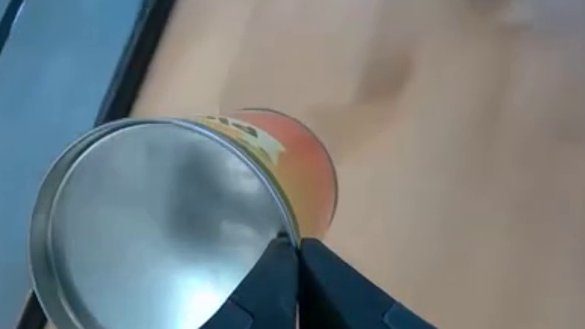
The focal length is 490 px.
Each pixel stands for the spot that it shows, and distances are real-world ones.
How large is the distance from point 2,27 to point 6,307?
1.041 meters

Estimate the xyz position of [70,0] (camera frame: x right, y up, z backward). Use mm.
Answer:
(-813, 600, -1727)

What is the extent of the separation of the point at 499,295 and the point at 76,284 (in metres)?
0.383

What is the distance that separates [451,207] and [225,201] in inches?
14.38

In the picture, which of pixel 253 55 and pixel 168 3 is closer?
pixel 253 55

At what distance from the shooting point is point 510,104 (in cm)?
47.7

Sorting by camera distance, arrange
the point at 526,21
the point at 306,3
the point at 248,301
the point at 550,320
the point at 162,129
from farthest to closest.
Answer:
1. the point at 306,3
2. the point at 526,21
3. the point at 550,320
4. the point at 162,129
5. the point at 248,301

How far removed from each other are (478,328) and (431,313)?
3.8 centimetres

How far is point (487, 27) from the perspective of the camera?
1.661ft

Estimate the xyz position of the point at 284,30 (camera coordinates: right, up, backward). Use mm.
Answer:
(-10, 148, -547)

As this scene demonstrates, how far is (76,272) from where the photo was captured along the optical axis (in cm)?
13.4

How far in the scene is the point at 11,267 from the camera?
1.412 metres

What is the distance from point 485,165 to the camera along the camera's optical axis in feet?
1.520

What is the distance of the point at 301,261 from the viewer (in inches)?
3.70

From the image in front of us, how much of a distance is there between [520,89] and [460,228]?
146 millimetres

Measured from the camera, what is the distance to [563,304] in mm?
416

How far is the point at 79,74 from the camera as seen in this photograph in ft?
5.261

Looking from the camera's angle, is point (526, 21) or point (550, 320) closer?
point (550, 320)

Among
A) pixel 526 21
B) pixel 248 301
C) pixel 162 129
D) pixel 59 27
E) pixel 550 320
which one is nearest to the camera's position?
pixel 248 301

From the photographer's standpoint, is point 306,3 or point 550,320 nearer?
point 550,320

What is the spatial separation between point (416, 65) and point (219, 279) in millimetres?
422

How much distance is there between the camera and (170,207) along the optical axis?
13.1 centimetres

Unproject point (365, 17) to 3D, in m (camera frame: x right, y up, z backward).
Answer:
(0.076, 0.157, -0.535)
